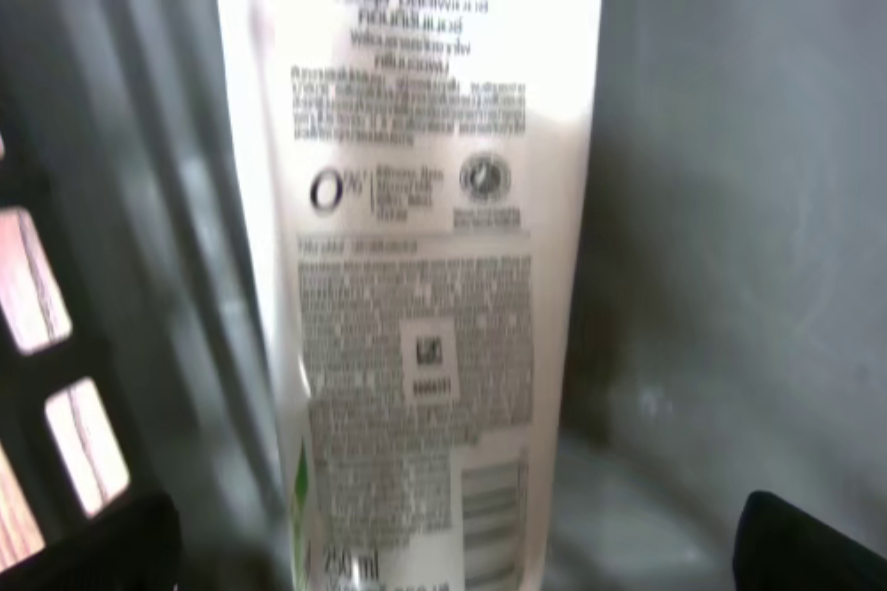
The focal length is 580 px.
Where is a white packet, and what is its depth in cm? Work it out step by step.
Position in the image: (412, 100)
Opposite edges: (261, 319), (566, 319)
Size in the image = 566 − 261 = 305 px
Real size ≈ 5.0 cm
Depth = focal length × real size / size in the image = 580 × 5.0 / 305 = 9.5 cm
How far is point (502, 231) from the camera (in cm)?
9.3
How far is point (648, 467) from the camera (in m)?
0.134
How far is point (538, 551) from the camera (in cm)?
10.3
